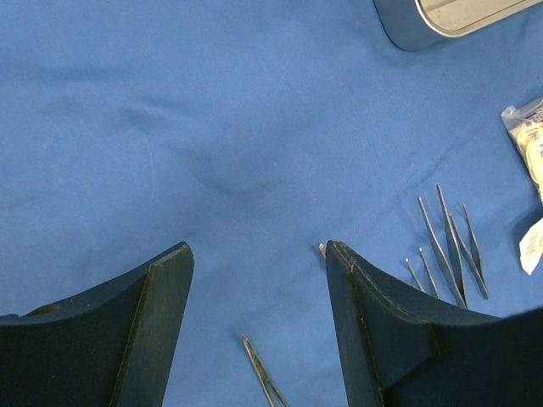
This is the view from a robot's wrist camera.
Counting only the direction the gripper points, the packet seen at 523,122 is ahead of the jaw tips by 16.1 cm.
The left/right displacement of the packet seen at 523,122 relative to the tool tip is 22.8 cm right.
